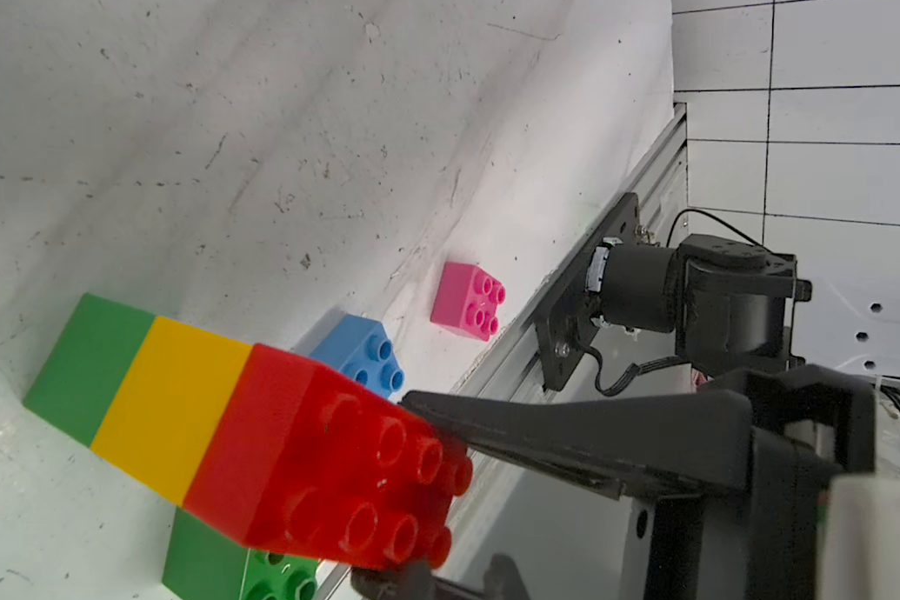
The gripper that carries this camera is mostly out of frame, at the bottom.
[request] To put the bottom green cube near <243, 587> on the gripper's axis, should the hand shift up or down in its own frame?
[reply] down
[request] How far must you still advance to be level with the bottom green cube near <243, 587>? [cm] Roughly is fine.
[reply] 5
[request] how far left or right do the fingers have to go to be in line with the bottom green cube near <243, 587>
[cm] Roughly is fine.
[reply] 6 to the left
